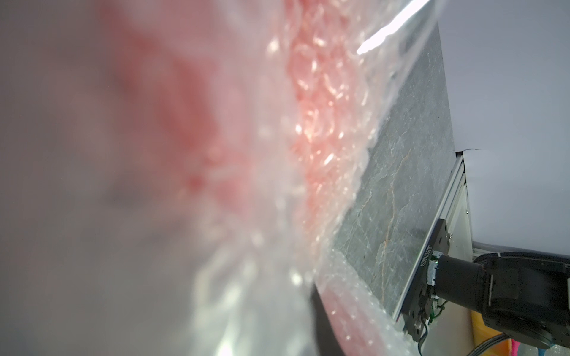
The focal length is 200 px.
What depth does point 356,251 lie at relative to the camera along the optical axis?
20.0 centimetres

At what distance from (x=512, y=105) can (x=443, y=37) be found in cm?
18.1

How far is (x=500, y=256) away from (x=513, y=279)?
32 mm

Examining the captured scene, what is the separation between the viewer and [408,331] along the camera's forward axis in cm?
26.8

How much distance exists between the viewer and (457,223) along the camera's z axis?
452 mm

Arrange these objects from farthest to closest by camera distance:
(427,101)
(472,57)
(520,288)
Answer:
1. (472,57)
2. (427,101)
3. (520,288)

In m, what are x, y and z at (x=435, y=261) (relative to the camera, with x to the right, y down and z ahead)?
(0.229, 0.124, 0.306)

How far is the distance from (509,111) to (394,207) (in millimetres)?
362

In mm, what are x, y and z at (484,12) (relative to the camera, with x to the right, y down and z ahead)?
(337, -260, 338)

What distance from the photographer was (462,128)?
0.445 meters

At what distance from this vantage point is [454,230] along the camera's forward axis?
1.423ft

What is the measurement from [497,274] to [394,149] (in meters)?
0.196

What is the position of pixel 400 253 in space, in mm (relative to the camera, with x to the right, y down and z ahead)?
(153, 97, 266)

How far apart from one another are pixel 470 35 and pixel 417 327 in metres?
0.468

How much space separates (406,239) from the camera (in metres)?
0.276

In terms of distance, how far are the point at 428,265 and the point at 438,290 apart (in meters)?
0.031

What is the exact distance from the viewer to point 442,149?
1.244 feet

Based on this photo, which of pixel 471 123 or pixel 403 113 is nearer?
pixel 403 113

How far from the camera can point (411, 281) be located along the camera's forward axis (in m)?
0.289

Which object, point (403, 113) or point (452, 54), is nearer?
point (403, 113)

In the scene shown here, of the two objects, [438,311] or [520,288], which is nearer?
[520,288]

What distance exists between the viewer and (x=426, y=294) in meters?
0.300

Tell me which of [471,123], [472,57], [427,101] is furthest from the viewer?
[471,123]
